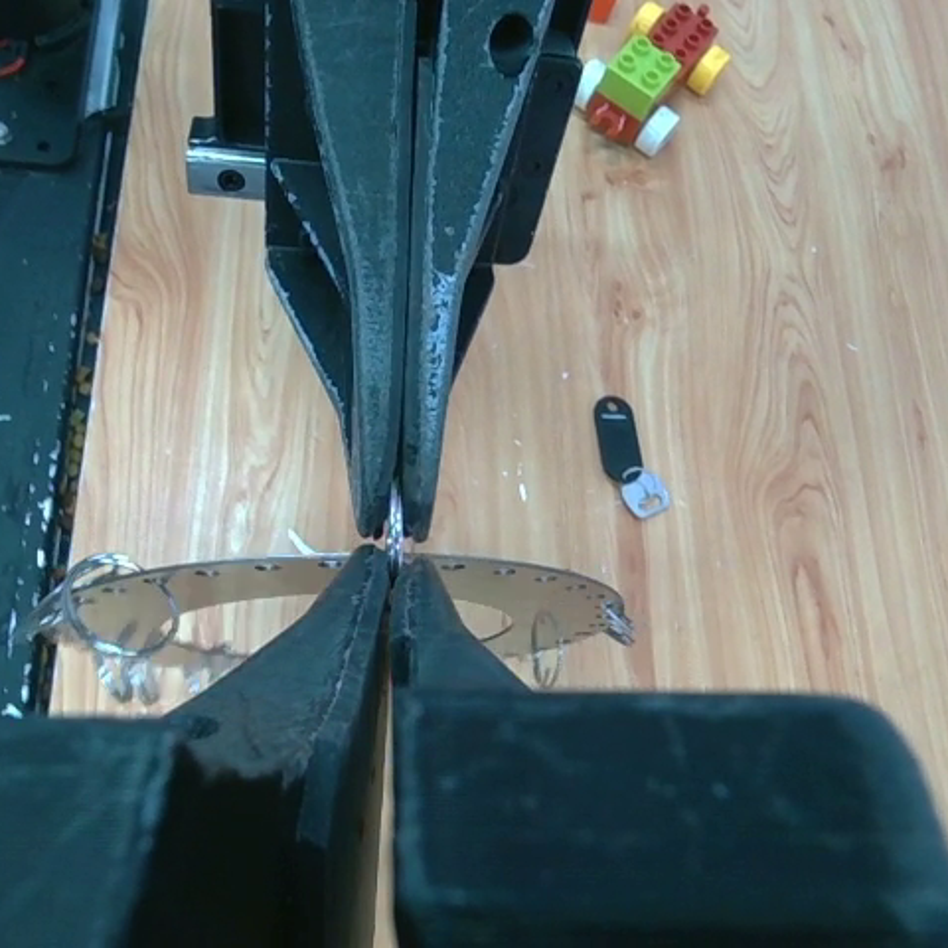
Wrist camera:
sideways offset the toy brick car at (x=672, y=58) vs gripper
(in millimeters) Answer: I'd say 140 millimeters right.
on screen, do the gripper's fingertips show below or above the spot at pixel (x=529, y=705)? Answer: The gripper's fingertips appear above the spot at pixel (x=529, y=705) in the camera image.
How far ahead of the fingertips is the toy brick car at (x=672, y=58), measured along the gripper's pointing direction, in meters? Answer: 0.391 meters more.
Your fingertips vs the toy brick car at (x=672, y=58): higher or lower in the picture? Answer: The fingertips are lower in the picture.
